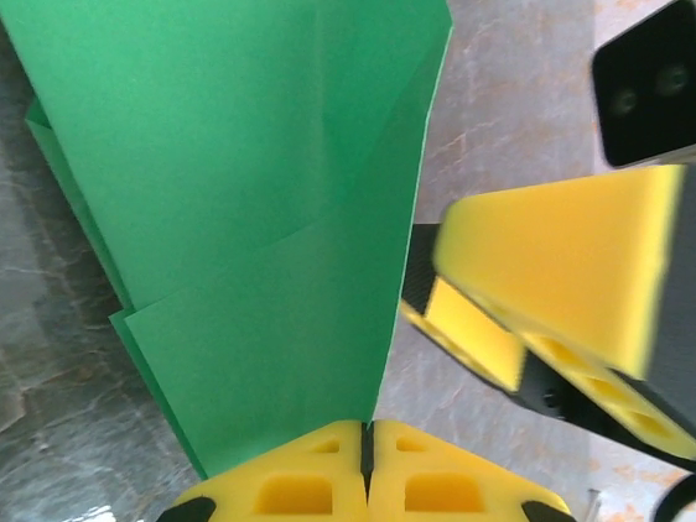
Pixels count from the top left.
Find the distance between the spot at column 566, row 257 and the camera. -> 3.1 in
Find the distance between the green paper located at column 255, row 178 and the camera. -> 4.9 in
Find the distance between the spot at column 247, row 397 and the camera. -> 4.6 in
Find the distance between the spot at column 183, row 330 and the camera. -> 4.3 in
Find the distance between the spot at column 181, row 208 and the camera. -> 4.3 in
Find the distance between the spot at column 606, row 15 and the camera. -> 22.9 in
